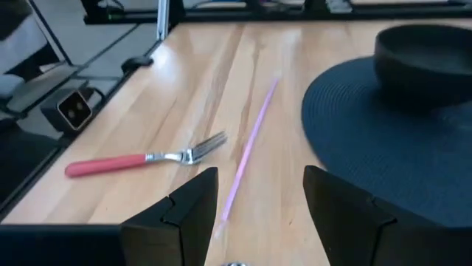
> Tell me whether the jaws would still fall short of the fork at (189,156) once pushed 8 centimetres along their axis.
Yep
> Relative to my fingertips, how far to the side is the fork in centimetres?
I'd say 6.8 centimetres to the left.
> depth from camera for the pink straw
[centimetres]
About 29.6 centimetres.
